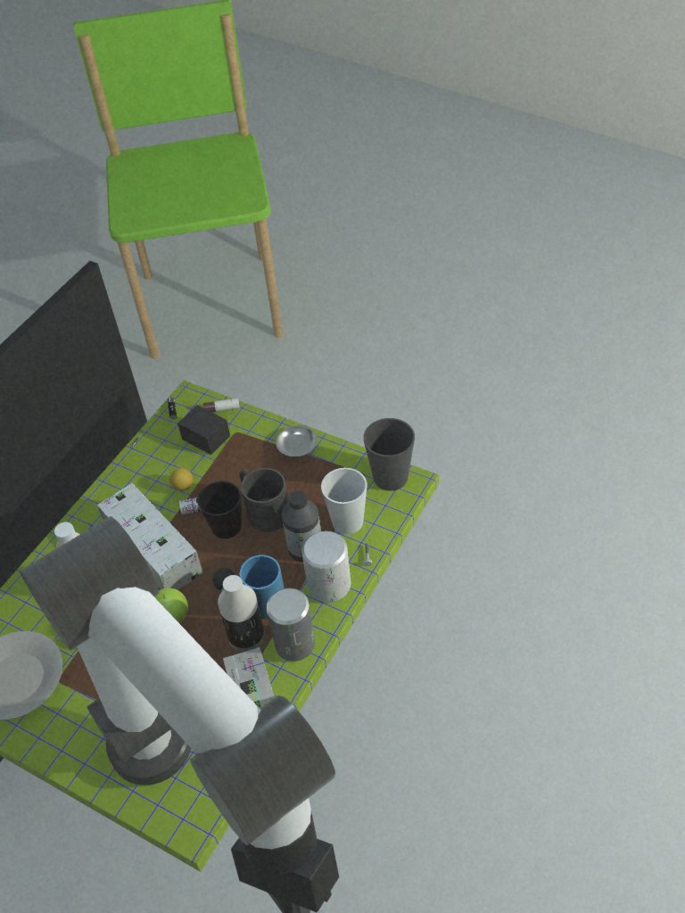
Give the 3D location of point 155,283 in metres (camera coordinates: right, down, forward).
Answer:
(-0.607, -0.563, 3.270)

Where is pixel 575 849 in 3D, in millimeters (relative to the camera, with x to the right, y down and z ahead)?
(469, 790, 2025)

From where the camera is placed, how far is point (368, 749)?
86.23 inches

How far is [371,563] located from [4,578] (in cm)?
78.3

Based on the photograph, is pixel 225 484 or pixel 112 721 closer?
pixel 112 721

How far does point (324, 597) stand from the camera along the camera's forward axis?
5.518ft

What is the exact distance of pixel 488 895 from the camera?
1978 millimetres

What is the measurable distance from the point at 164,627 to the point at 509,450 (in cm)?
184.0

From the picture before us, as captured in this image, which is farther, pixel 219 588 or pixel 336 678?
pixel 336 678

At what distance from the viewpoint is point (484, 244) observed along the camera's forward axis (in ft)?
10.791

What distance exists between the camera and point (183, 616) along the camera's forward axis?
65.42 inches

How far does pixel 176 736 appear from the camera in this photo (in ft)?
4.986

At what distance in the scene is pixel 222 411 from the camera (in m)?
2.001

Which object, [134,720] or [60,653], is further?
[60,653]

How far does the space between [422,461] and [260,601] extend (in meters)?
1.144

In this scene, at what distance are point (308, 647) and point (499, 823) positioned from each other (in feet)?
2.437

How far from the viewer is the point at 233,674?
62.55 inches

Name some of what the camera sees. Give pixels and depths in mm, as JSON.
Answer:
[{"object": "bottle", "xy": [299, 522], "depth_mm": 1674}, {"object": "can", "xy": [291, 624], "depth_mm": 1539}]
